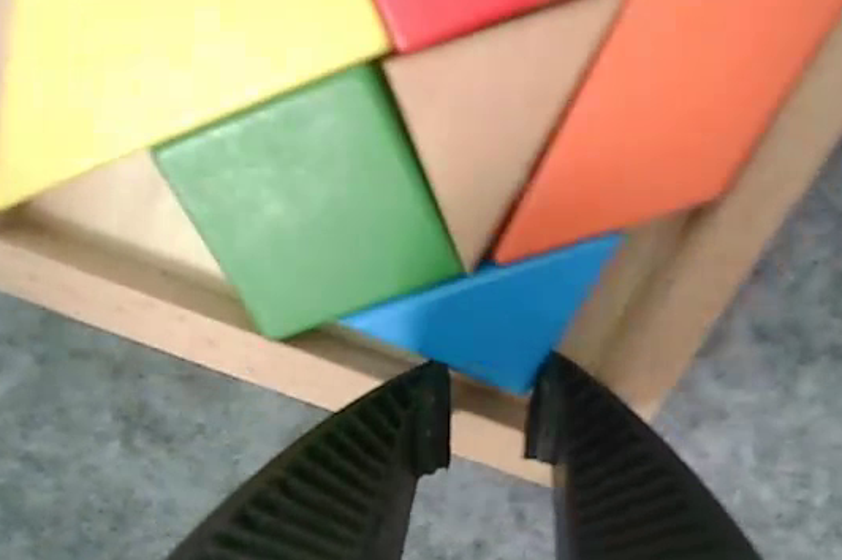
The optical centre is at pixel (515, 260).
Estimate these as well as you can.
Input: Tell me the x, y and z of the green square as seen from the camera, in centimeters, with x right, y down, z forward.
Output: (-3.2, -1.0, 11.1)
